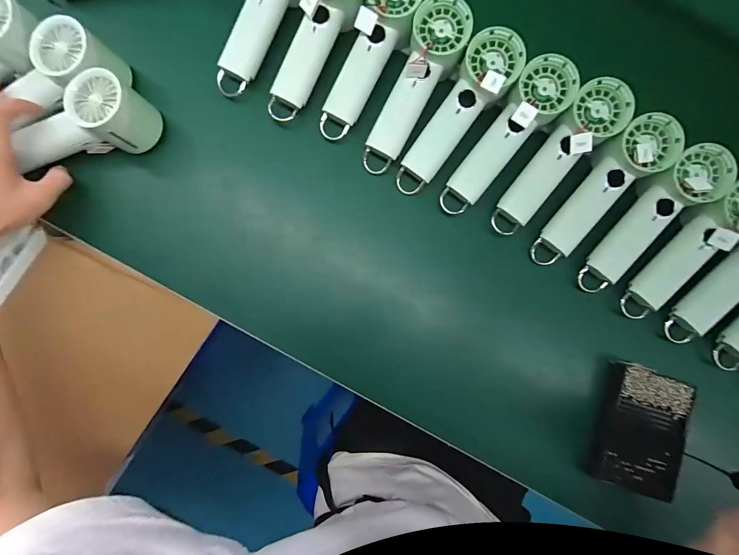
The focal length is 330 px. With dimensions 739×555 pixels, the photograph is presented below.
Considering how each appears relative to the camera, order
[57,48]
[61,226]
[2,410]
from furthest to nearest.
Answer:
[61,226]
[57,48]
[2,410]

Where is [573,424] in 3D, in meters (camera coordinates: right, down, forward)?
(0.251, 0.181, 0.410)

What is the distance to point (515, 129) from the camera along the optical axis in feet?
1.253

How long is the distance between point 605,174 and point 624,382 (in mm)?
238

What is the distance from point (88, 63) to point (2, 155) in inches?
4.88

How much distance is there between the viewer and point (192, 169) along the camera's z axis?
43.4 centimetres

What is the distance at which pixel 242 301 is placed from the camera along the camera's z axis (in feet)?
1.701

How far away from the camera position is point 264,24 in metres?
0.386

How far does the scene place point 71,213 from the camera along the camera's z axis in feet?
1.283

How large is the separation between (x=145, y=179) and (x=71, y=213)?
0.089 metres

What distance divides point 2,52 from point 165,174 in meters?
0.180

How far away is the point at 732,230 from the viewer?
353 millimetres

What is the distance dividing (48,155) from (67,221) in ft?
0.242

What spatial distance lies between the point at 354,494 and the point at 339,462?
49 mm

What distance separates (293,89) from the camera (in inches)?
15.39

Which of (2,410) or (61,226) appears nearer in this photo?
(2,410)

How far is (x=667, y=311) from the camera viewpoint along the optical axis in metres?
0.391

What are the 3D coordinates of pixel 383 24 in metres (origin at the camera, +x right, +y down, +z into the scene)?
(0.016, -0.286, 0.377)

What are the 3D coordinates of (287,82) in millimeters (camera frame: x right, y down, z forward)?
(-96, -228, 389)

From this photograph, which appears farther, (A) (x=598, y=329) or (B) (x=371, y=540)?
(A) (x=598, y=329)

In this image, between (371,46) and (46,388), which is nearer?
(371,46)

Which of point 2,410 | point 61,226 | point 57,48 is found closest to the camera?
point 2,410

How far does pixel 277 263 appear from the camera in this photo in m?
0.521
